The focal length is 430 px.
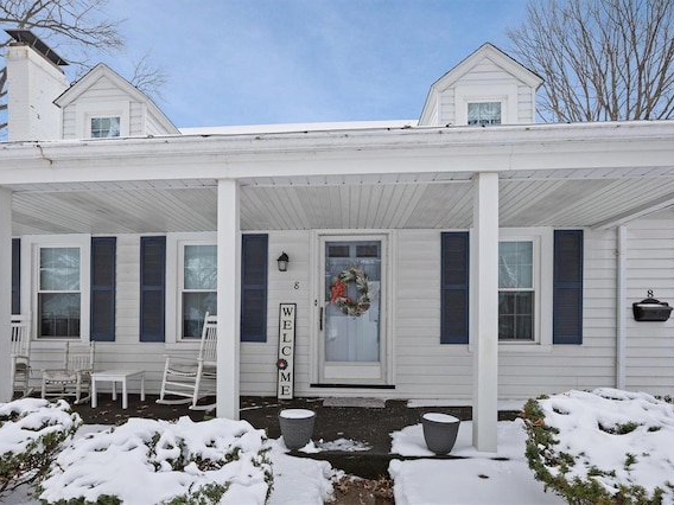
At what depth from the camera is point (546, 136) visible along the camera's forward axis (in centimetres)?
299

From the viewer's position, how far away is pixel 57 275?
590 cm

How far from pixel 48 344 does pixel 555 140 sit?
6403mm

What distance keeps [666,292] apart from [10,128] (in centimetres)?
852

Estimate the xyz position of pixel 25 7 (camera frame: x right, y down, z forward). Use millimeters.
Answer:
(-6009, -4724, 8234)

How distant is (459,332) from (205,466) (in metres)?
3.94

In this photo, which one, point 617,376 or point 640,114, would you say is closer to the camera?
point 617,376

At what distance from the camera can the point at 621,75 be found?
9.54 m

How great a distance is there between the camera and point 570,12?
10130 mm

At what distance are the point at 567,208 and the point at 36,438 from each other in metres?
4.78

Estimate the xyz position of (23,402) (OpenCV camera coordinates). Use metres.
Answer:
(-2.18, 1.04, 2.96)

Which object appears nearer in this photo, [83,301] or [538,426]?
[538,426]

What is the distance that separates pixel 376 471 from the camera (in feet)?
10.8

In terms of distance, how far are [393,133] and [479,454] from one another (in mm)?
2422

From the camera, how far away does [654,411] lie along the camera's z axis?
2738mm

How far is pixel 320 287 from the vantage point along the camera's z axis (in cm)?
571

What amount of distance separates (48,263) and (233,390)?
167 inches

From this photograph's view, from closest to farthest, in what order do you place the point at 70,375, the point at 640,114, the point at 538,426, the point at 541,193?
the point at 538,426 → the point at 541,193 → the point at 70,375 → the point at 640,114

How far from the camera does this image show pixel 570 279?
5.50m

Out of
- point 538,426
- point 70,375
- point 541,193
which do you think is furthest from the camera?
point 70,375

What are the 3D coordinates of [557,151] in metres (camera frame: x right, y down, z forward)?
(1.51, -0.70, 3.03)

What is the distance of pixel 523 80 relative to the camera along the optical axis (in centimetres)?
568

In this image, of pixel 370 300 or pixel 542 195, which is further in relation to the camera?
pixel 370 300
